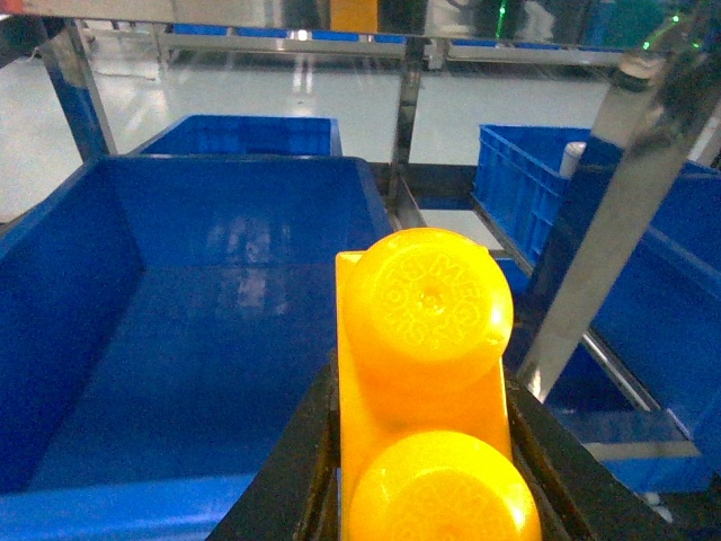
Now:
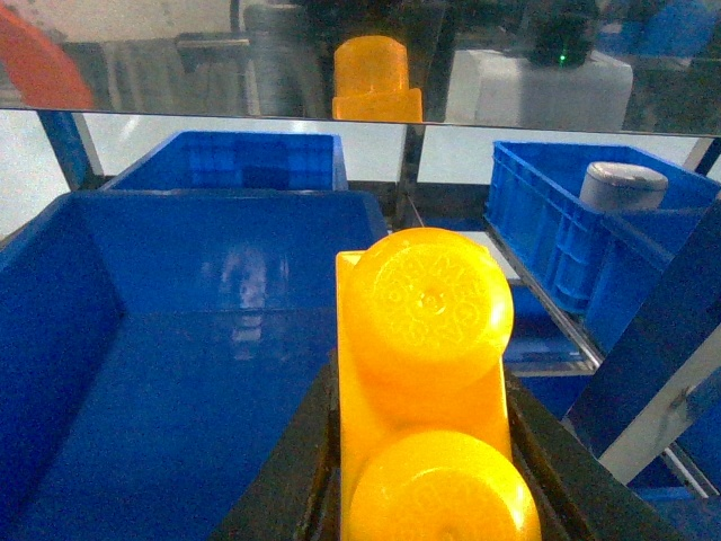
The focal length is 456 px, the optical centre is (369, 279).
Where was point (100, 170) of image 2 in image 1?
[114, 150]
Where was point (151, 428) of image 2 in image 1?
[172, 356]
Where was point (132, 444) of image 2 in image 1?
[156, 367]
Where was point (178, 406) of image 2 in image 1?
[195, 339]
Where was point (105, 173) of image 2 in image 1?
[118, 152]
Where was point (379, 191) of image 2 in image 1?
[373, 170]
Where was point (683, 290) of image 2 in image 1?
[584, 186]
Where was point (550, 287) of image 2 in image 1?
[528, 252]
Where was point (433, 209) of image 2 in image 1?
[424, 188]
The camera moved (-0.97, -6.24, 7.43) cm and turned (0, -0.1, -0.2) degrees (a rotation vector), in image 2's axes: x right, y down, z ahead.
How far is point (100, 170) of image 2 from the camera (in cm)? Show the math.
Match in image 1: (114, 150)
Lens distortion: small
Corrected for the turn = (114, 150) rotated by (0, 0.1, 0.2) degrees = (115, 149)
Shift in y = 149 - 170 = -21 px
Pixels from centre = 149 - 279 = -130 px
Depth = (focal length * move down - pixels from centre * move ahead) / shift = (456 * (-6.24) - (-130) * 7.43) / (-21) = (-2845.44 - (-965.9)) / (-21) = -1879.54 / (-21) = 89.5 cm
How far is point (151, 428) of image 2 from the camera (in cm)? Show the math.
Match in image 1: (172, 356)
Lens distortion: small
Corrected for the turn = (172, 356) rotated by (0, 0.1, 0.2) degrees = (173, 355)
Shift in y = 355 - 428 = -73 px
Pixels from centre = 355 - 279 = 76 px
Depth = (focal length * move down - pixels from centre * move ahead) / shift = (456 * (-6.24) - 76 * 7.43) / (-73) = (-2845.44 - 564.68) / (-73) = -3410.12 / (-73) = 46.7 cm
